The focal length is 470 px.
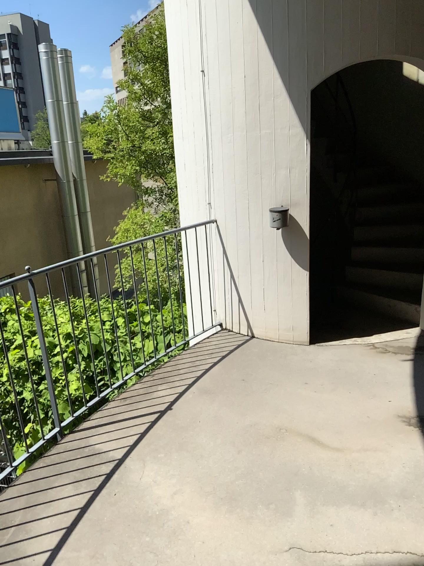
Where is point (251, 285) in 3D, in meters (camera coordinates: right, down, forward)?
(0.35, 0.07, 4.03)

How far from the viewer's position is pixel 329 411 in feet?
9.63

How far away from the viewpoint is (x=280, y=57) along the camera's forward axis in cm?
342

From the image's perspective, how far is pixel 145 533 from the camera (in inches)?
81.4

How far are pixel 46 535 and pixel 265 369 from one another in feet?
6.24

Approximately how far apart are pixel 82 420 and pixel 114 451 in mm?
391

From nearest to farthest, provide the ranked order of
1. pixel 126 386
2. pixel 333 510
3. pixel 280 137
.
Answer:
pixel 333 510
pixel 126 386
pixel 280 137

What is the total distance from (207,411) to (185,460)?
493mm

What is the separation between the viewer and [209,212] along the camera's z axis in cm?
422

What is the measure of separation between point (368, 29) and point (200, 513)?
322cm

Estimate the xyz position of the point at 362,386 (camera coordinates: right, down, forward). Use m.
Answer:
(1.03, 0.75, 3.21)

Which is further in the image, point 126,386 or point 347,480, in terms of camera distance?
point 126,386

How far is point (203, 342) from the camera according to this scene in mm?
4070

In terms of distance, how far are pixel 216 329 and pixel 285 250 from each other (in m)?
1.05

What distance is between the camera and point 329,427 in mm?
2775

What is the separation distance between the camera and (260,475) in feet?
7.87

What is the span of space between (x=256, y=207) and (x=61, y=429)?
7.19 feet

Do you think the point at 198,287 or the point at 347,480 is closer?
the point at 347,480

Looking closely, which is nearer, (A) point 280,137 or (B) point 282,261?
(A) point 280,137

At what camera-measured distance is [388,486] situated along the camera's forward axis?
7.45 feet

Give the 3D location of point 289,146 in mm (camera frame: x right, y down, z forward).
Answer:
(593, -991, 3570)

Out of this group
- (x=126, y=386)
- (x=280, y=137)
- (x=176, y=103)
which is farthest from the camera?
(x=176, y=103)

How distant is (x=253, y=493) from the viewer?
2.28 metres
